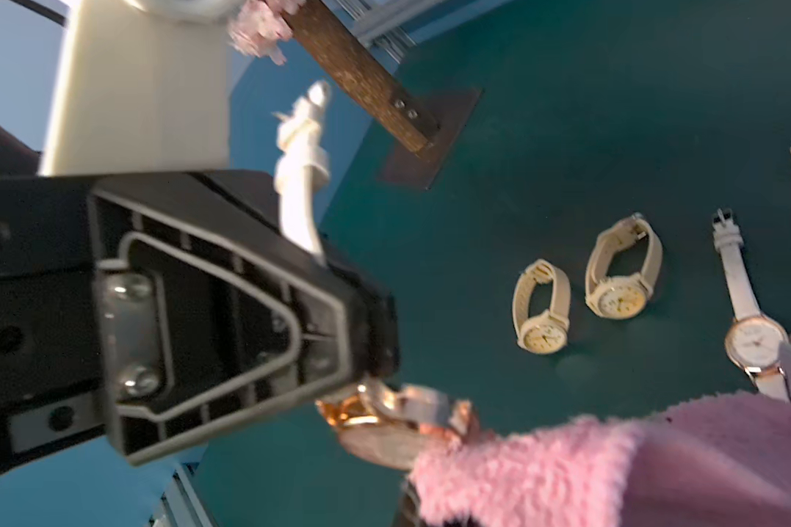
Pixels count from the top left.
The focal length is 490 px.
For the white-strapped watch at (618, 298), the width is five centimetres.
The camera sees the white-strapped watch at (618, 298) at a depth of thirty-three centimetres.
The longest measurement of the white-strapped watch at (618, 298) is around eight centimetres.
